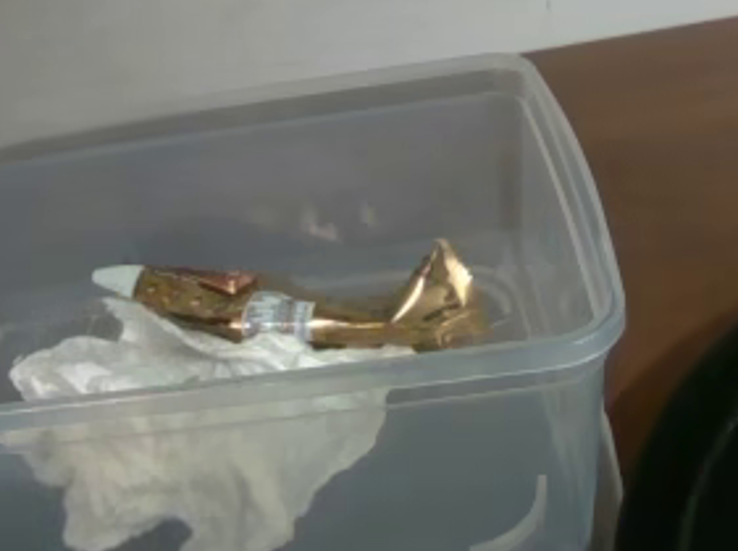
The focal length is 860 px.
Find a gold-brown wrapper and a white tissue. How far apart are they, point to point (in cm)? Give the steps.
Gold-brown wrapper: pixel (229, 305), depth ≈ 36.3 cm
White tissue: pixel (224, 470), depth ≈ 23.2 cm
Gap in the image plane ≈ 3.4 cm
Depth gap = 36.3 - 23.2 = 13.1 cm
Total distance = sqrt(gap in the image plane^2 + depth gap^2) = sqrt(3.4^2 + 13.1^2) = 13.5 cm
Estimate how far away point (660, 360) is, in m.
0.340
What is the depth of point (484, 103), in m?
0.359
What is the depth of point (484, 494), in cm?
23.8
